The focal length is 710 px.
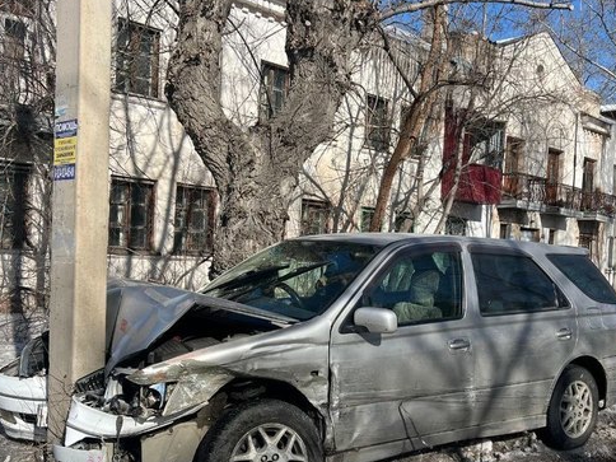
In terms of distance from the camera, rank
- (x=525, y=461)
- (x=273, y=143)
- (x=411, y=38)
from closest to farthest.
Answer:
(x=525, y=461) < (x=273, y=143) < (x=411, y=38)

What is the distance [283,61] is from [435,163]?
6071 mm

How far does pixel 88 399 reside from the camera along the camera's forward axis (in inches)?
161

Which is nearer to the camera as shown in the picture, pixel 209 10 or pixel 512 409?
pixel 512 409

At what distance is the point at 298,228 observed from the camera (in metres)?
18.3

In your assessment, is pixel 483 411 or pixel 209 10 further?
pixel 209 10

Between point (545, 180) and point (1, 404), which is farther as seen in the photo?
point (545, 180)

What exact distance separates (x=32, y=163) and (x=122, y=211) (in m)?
2.32

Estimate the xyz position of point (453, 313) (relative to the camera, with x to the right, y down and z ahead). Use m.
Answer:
(1.04, 0.59, 4.95)

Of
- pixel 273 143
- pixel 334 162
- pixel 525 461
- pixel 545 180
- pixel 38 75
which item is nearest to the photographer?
pixel 525 461

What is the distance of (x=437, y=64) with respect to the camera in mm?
14793

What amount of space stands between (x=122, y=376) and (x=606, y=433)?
4539mm

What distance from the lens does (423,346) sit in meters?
4.63

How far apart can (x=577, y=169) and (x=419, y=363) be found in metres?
27.0

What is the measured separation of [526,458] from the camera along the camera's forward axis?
5.30m

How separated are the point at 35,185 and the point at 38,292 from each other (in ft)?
7.22

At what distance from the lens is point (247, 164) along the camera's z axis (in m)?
7.39

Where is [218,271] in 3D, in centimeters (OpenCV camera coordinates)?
(-94, 43, 753)

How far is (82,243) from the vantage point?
4637mm

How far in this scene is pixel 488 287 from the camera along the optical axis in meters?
5.27

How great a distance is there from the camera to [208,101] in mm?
7306

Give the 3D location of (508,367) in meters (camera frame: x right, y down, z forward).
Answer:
(1.49, 1.01, 5.12)

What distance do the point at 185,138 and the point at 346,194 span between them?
464cm
